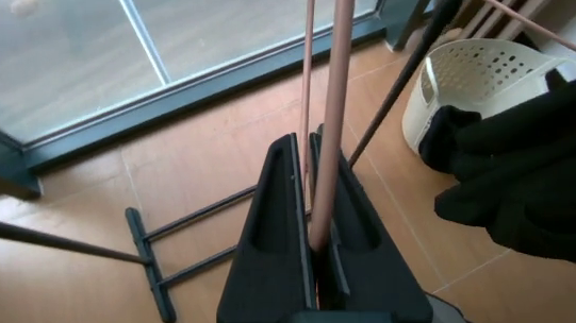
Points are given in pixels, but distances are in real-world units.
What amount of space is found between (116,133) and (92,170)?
0.162 metres

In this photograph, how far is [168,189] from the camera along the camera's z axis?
121.7 centimetres

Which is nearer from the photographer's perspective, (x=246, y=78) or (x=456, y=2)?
(x=456, y=2)

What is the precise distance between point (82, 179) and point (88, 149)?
0.369 feet

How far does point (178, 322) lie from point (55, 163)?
2.386 ft

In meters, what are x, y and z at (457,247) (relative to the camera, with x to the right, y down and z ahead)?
(0.574, 0.292, 1.188)

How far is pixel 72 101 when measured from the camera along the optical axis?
1.181 metres

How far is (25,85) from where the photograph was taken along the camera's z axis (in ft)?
3.411

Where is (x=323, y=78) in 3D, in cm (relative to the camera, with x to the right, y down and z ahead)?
(13.8, -33.3, 138.9)

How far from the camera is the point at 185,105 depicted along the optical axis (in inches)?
50.41

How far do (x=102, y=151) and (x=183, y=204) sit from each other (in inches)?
14.76

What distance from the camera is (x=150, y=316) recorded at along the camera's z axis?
3.568ft

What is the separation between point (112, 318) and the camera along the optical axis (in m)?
1.081

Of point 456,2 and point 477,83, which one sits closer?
point 456,2

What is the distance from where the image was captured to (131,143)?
1.267m

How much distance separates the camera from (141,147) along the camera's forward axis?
126.5cm

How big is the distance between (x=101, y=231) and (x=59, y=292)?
0.229 meters

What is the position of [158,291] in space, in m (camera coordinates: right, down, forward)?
(-0.414, 0.415, 1.081)

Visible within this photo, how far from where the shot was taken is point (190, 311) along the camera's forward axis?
1094 mm

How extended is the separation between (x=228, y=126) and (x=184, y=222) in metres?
0.386

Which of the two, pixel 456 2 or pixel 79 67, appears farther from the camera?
pixel 79 67
